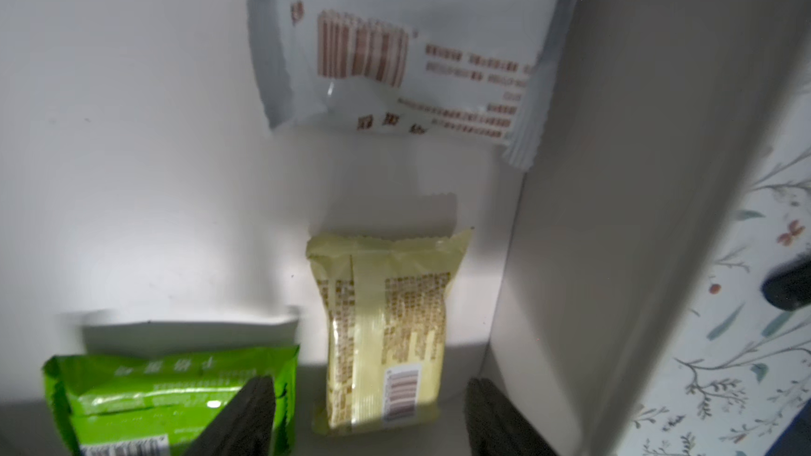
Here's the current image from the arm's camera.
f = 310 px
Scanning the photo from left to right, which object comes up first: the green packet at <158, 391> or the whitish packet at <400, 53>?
the green packet

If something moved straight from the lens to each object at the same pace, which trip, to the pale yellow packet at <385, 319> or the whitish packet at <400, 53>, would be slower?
the pale yellow packet

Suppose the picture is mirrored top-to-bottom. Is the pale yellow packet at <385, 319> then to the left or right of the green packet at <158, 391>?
right

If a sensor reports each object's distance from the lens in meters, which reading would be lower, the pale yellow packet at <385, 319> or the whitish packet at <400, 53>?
the whitish packet

